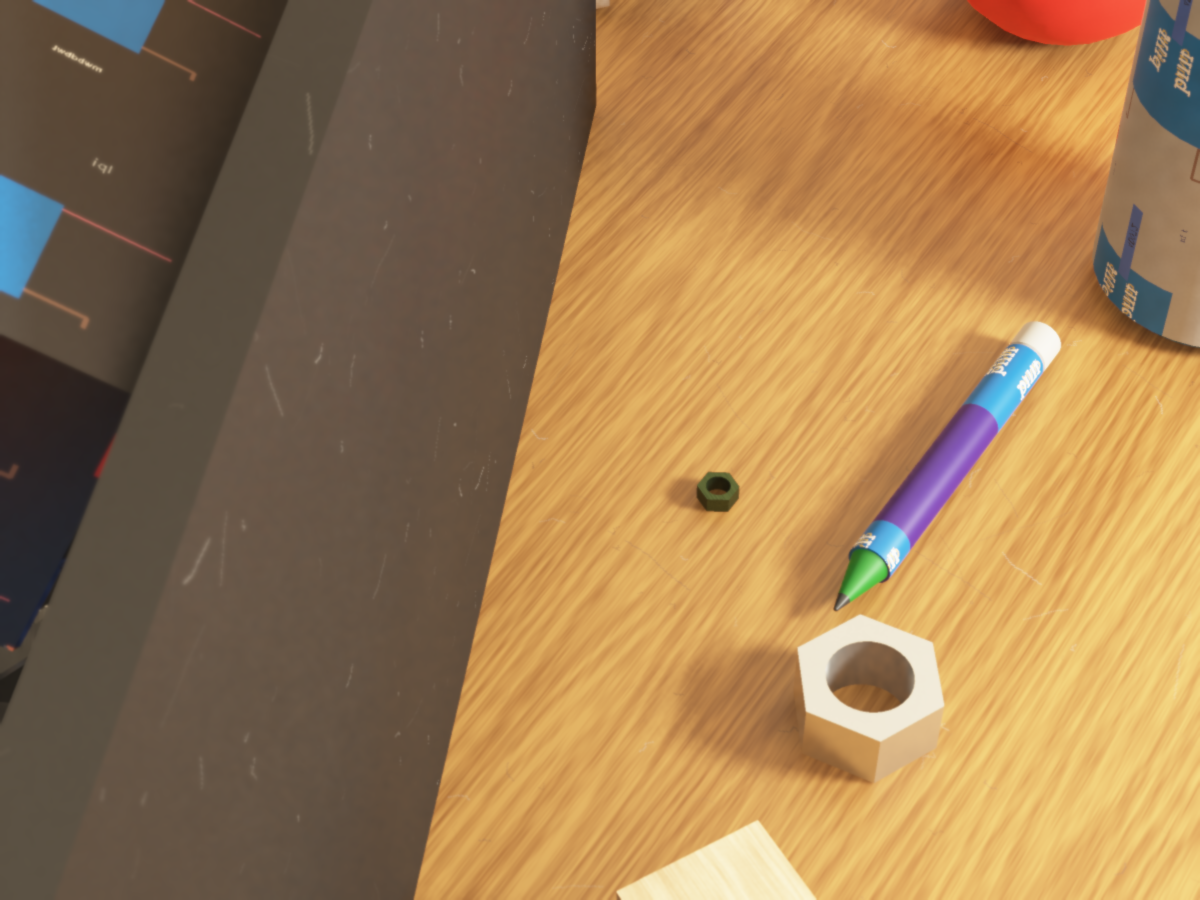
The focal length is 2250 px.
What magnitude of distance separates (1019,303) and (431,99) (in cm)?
26.0

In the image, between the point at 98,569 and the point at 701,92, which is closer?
the point at 98,569

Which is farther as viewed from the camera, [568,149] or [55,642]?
[568,149]

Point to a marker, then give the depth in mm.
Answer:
(947, 461), 581 mm

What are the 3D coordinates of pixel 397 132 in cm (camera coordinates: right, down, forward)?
(-3.6, -5.6, 39.9)

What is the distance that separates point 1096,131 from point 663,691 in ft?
0.828

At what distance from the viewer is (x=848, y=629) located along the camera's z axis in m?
0.537

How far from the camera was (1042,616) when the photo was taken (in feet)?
1.840

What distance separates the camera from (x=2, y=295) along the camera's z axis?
32.4cm

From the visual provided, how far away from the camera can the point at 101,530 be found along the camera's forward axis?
29.0 centimetres

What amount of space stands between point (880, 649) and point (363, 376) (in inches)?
7.47

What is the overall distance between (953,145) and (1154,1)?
0.401 feet

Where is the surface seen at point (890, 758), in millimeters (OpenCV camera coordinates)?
(67, 72, 523)

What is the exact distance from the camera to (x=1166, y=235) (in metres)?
0.598

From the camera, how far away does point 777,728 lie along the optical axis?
0.538 m

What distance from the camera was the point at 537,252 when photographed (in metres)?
0.599

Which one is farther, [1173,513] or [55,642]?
[1173,513]

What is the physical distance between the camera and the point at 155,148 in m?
0.371
